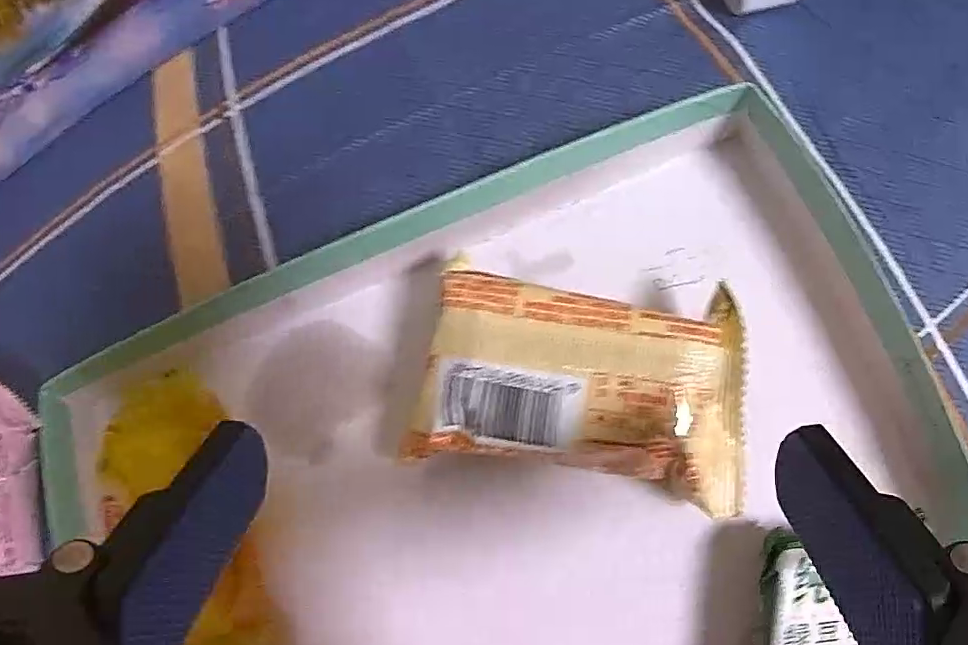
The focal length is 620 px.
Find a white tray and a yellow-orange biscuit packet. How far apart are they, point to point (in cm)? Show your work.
White tray: pixel (535, 635), depth ≈ 16.0 cm
Yellow-orange biscuit packet: pixel (568, 378), depth ≈ 15.2 cm
Gap in the image plane ≈ 8.5 cm
Depth gap = 16.0 − 15.2 = 0.8 cm
Straight-line distance = √(gap in the image plane² + depth gap²) = √(8.5² + 0.8²) = 8.5 cm
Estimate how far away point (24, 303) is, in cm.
24.4
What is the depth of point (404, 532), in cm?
17.8
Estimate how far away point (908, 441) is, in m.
0.157
